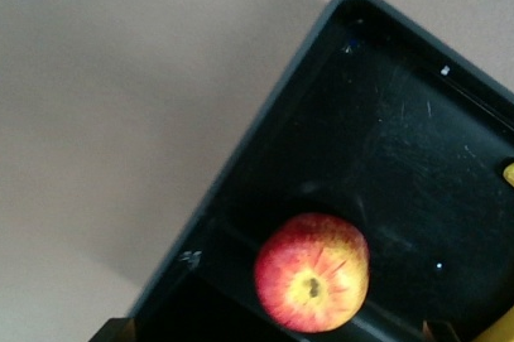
the apple depth (from camera):
287 mm
the apple est. width:
69 mm
